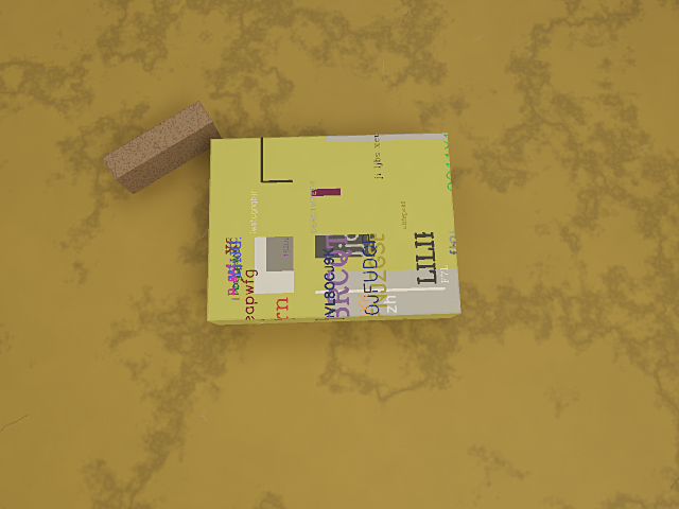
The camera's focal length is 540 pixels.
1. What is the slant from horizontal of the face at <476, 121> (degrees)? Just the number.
0
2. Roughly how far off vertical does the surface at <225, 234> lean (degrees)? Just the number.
90
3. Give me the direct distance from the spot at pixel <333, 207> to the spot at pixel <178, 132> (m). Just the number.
0.089
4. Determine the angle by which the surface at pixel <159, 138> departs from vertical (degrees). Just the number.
90
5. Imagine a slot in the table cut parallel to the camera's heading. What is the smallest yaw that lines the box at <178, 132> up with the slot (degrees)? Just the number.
57
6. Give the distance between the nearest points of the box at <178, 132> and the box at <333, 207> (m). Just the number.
0.008
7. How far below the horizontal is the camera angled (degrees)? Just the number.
78
